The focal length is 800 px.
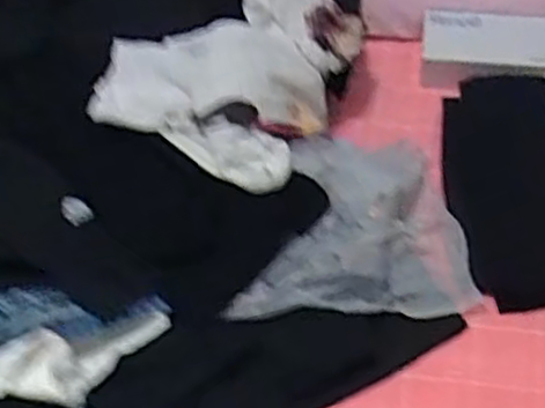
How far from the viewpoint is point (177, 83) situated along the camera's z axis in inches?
40.67

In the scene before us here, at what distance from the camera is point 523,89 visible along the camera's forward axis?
112.9 centimetres

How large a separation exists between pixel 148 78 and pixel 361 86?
341 millimetres

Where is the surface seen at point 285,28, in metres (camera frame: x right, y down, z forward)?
(0.019, -0.234, 1.077)

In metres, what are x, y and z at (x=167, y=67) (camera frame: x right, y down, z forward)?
(-0.131, -0.171, 1.035)

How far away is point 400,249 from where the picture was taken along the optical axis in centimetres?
100.9

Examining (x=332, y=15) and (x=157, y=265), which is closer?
(x=157, y=265)

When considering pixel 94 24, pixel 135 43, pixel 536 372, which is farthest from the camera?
pixel 94 24

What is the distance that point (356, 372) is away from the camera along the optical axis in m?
0.941

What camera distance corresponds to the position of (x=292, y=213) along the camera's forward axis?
97.4 cm

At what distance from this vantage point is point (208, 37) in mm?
1035

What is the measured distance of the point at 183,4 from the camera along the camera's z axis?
1293mm

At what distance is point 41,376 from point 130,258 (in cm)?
19.0

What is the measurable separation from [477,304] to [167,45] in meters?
0.513

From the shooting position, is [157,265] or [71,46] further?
[71,46]

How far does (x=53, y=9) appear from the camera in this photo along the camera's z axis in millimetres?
1316

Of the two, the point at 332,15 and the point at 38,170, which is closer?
the point at 38,170

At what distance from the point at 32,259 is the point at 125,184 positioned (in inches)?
5.73

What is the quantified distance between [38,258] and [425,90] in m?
0.599

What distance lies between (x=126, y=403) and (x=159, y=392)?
37 millimetres

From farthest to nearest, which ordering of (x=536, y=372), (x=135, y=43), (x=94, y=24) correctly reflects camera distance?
(x=94, y=24) > (x=135, y=43) > (x=536, y=372)

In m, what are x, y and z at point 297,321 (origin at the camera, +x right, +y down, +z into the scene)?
(0.031, 0.140, 0.942)

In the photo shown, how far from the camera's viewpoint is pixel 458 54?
116.2 cm
